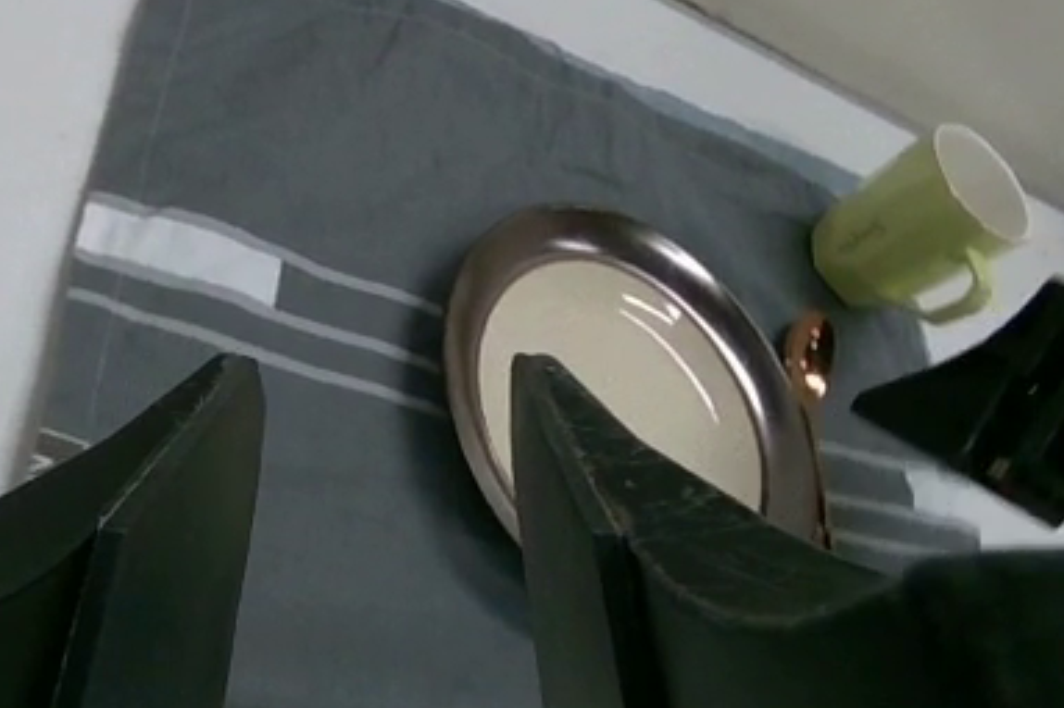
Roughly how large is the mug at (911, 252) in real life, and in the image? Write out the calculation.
Physical size ≈ 12.5 cm
Edge pixels: (847, 304), (1012, 172)
Size in the image = √((1012 - 847)² + (304 - 172)²) = 211 px
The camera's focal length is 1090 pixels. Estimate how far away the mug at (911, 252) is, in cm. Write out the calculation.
Depth = focal length × physical size / size in the image = 1090 × 12.5 / 211 = 64.6 cm
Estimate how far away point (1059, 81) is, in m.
0.870
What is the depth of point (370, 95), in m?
0.563
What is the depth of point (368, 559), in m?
0.439
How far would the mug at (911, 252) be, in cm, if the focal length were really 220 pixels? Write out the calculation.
Depth = focal length × physical size / size in the image = 220 × 12.5 / 211 = 13.0 cm
